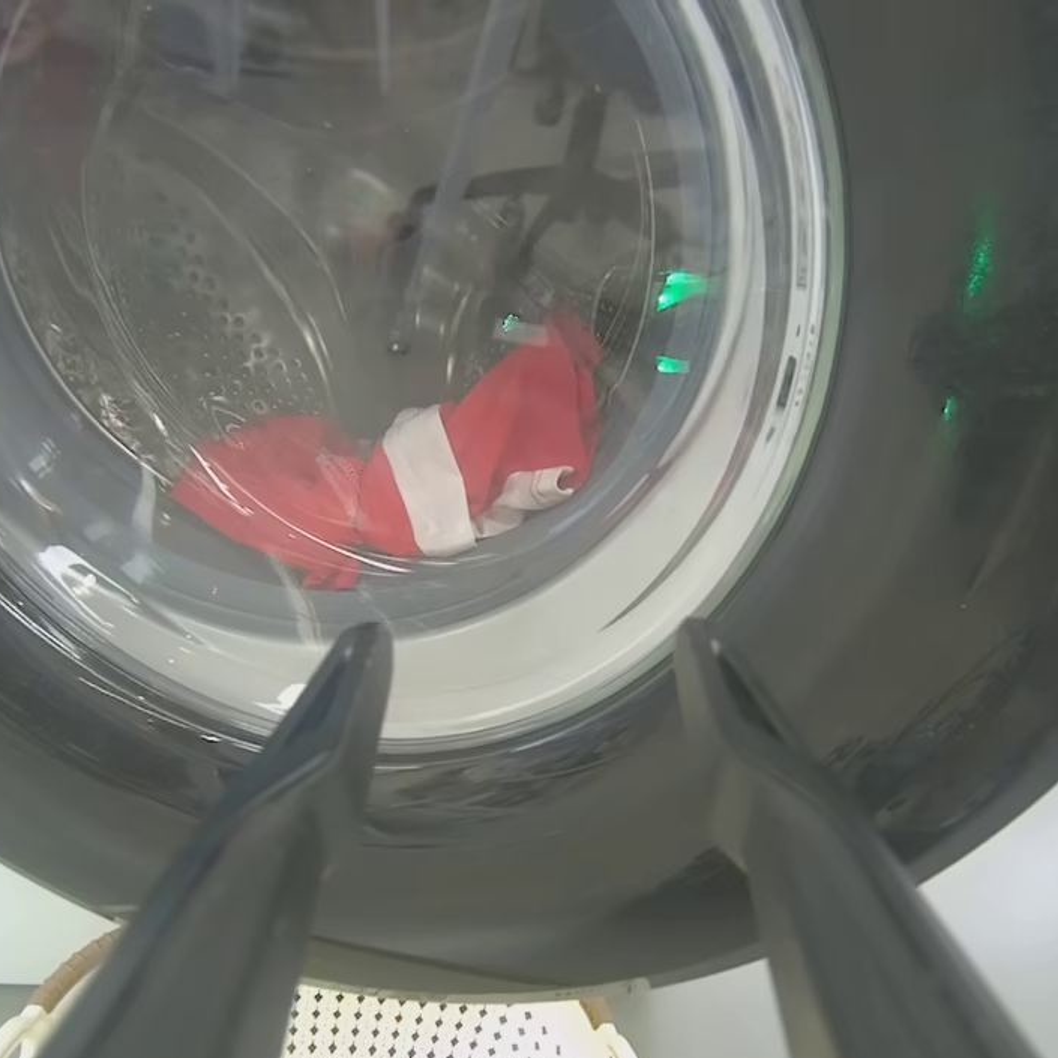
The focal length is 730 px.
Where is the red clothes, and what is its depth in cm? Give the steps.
Position in the image: (410, 480)
Endpoints: (225, 533), (594, 401)
Span in pixels = √((594 − 225)² + (533 − 401)²) = 392 px
True span ≈ 20.1 cm
Depth = focal length × true span ÷ span in pixels = 730 × 20.1 ÷ 392 = 37.4 cm
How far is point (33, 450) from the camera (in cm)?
32.3
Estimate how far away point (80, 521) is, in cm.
33.3
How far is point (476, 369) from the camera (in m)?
0.388
